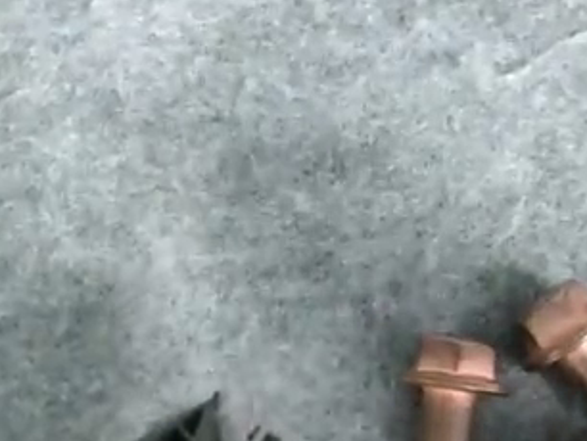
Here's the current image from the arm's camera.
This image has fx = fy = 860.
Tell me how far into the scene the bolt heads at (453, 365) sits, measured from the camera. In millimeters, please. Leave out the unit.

154

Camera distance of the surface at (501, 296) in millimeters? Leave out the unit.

171

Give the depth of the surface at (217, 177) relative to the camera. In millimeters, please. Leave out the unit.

177

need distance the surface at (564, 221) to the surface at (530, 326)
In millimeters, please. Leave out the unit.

28

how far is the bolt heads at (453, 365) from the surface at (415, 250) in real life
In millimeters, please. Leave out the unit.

28

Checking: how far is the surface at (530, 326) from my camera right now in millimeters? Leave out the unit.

158

